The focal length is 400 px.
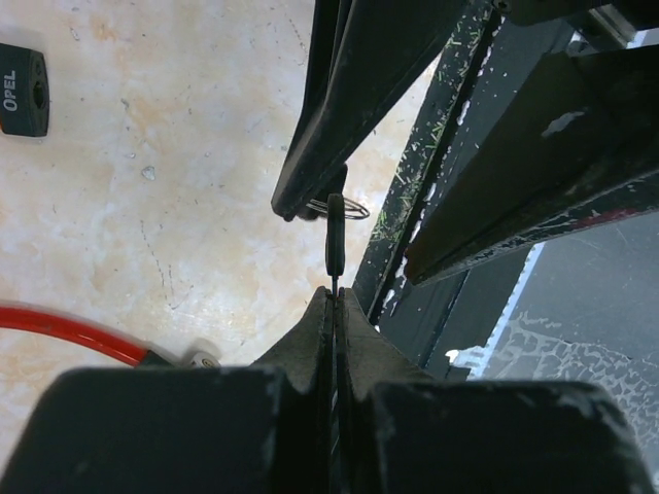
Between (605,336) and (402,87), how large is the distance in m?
0.46

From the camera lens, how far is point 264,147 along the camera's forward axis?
0.901 ft

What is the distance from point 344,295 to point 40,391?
0.27 metres

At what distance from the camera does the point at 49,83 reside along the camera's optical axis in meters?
0.23

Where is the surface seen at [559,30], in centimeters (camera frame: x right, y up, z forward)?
(17.0, 16.5, 30.1)

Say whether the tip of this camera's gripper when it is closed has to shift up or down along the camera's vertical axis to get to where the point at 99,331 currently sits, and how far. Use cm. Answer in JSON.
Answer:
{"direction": "down", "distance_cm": 4.0}

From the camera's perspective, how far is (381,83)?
2.82 inches

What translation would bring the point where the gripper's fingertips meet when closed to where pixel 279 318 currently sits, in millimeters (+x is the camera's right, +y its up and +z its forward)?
(-44, -37, 167)

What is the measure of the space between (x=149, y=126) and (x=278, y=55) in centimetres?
9.4

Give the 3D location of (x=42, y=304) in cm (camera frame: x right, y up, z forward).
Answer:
(-19.5, -3.8, 26.5)

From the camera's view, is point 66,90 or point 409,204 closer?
point 66,90

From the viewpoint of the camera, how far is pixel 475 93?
0.993ft

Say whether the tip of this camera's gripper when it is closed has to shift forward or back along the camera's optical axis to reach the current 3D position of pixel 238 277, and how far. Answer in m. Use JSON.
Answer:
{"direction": "forward", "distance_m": 0.148}

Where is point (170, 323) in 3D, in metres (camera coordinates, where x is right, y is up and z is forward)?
(-0.120, -0.056, 0.294)

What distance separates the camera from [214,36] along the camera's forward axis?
0.808 ft

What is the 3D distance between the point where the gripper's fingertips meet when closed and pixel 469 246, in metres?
0.06

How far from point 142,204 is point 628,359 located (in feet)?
1.66

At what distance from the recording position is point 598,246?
378mm

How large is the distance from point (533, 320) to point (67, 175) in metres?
0.40

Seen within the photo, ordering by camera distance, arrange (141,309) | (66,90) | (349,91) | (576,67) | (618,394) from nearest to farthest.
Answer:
1. (349,91)
2. (576,67)
3. (66,90)
4. (141,309)
5. (618,394)

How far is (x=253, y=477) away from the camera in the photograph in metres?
0.03

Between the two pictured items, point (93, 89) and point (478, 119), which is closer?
point (93, 89)

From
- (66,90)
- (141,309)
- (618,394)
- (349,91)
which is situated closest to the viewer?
(349,91)

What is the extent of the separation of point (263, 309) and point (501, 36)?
271 millimetres

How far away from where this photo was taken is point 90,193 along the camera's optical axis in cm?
25.4

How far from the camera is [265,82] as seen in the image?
26.3 centimetres

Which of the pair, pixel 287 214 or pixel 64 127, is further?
pixel 64 127
